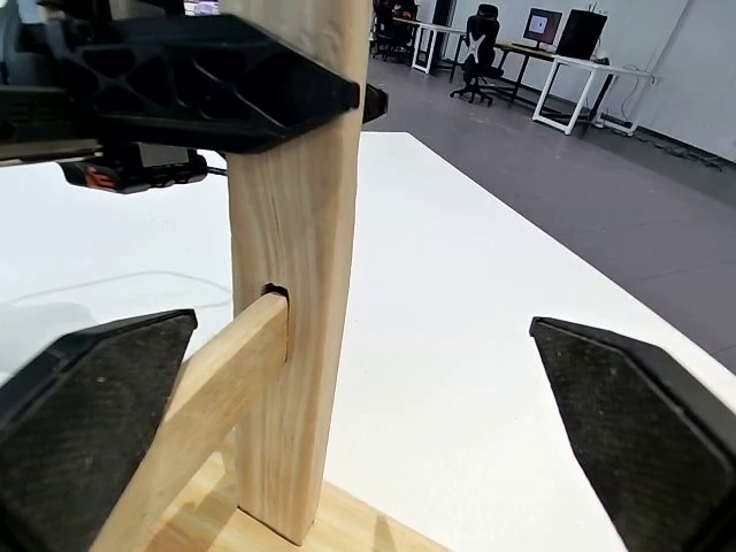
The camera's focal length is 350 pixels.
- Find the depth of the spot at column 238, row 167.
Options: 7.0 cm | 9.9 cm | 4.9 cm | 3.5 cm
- 9.9 cm
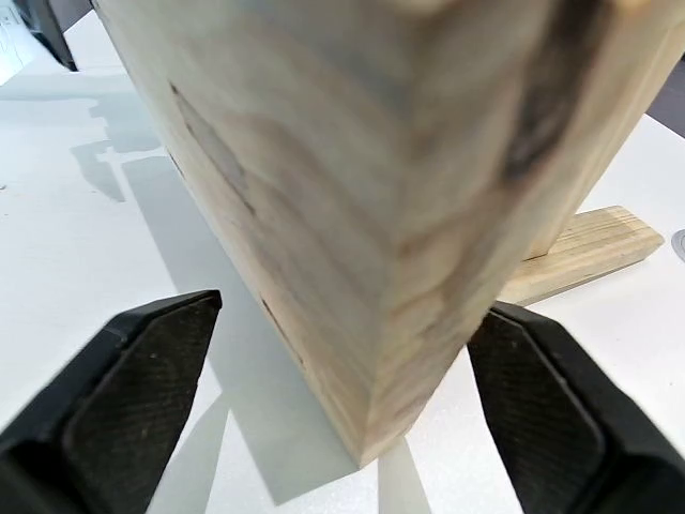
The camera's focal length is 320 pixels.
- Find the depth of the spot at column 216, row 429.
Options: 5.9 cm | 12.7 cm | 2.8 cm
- 12.7 cm
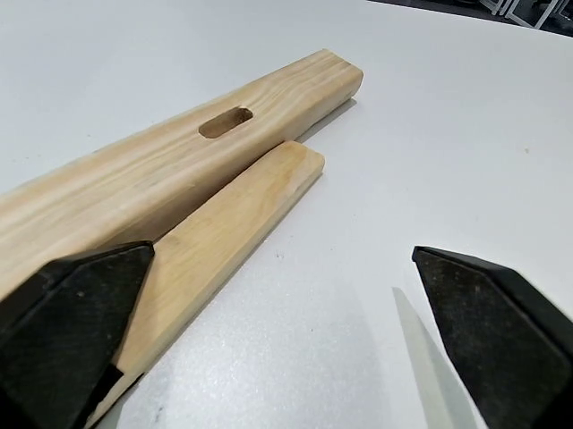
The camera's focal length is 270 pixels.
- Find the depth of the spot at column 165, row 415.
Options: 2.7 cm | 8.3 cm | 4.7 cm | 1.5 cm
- 8.3 cm
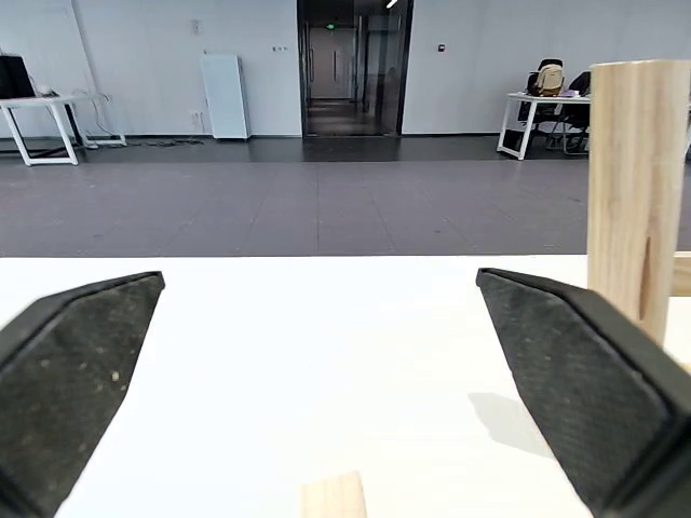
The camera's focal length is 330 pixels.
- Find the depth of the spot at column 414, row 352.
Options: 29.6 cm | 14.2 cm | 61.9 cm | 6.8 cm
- 29.6 cm
